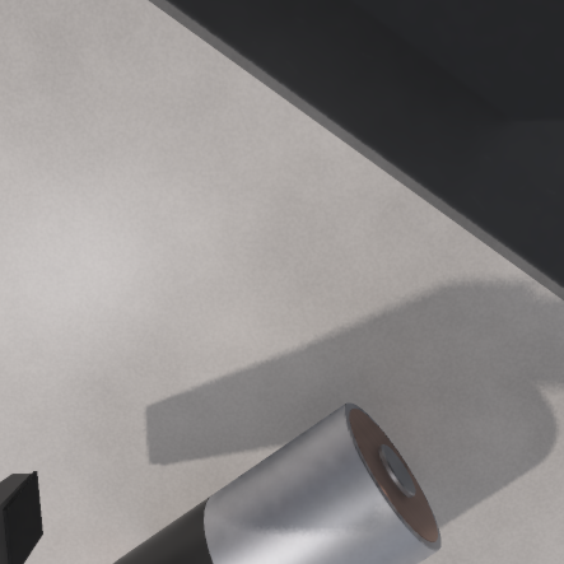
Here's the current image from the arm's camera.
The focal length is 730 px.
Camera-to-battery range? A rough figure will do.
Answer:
About 13 cm
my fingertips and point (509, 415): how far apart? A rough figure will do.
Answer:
About 5 cm
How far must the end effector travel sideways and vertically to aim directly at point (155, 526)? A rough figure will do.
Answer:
Left: 4 cm, then down: 2 cm
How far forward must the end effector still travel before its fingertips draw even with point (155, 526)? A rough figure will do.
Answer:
About 2 cm
